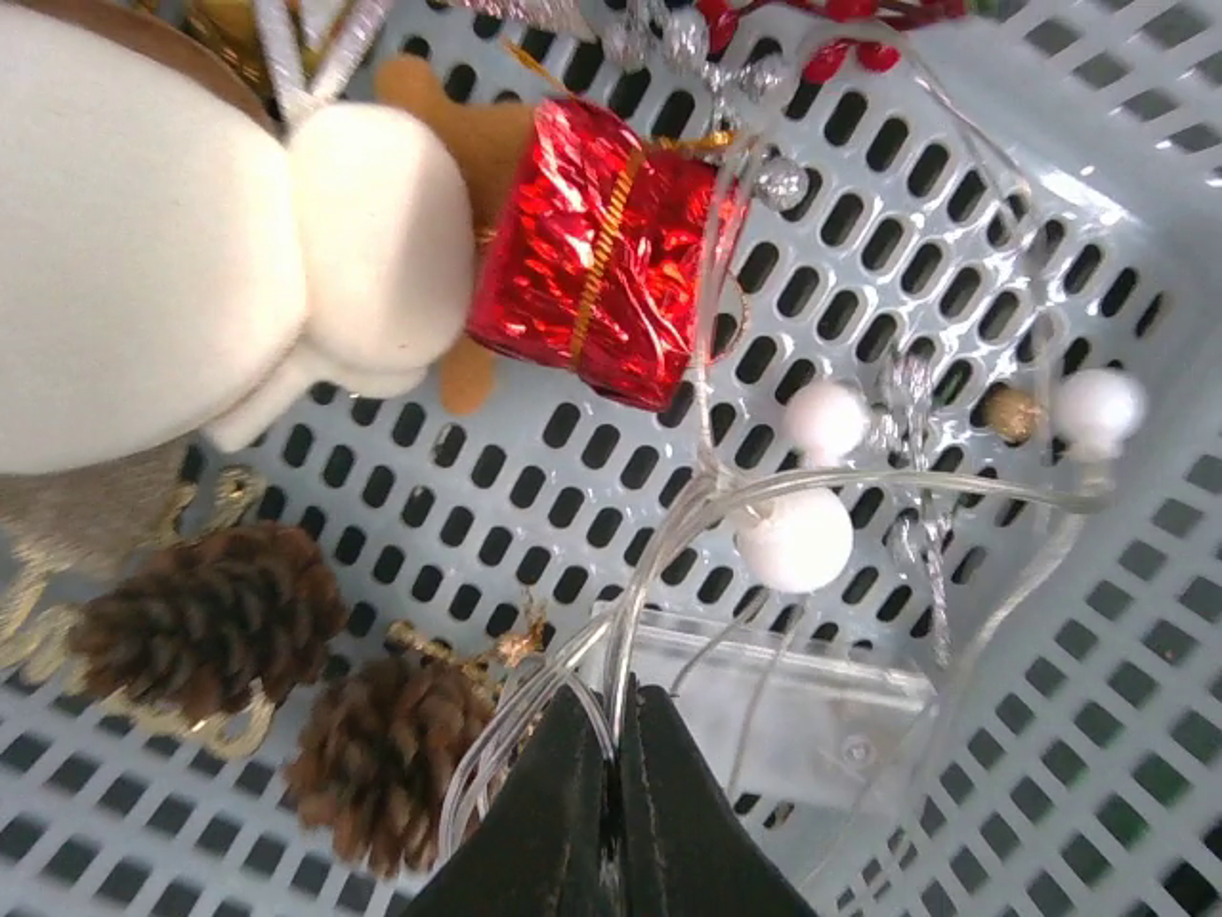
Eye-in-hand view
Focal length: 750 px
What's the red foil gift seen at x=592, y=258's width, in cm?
3.0cm
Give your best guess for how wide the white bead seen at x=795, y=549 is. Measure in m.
0.023m
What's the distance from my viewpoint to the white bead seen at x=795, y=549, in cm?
15.1cm
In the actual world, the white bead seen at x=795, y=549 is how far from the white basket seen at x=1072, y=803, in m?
0.072m
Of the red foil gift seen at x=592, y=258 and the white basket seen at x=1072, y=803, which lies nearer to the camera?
the red foil gift
